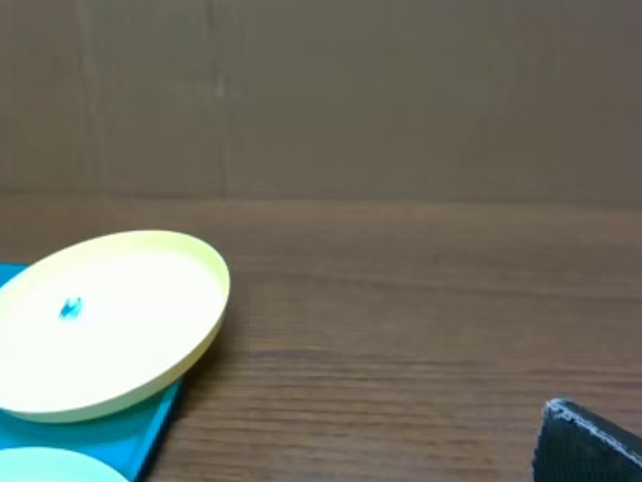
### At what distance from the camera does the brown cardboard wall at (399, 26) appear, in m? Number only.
0.567

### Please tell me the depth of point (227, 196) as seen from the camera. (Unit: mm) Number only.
661

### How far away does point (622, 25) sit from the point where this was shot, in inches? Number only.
21.7

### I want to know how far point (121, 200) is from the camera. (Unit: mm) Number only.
656

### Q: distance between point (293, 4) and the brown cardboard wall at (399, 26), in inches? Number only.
4.0

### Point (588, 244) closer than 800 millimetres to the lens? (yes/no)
Yes

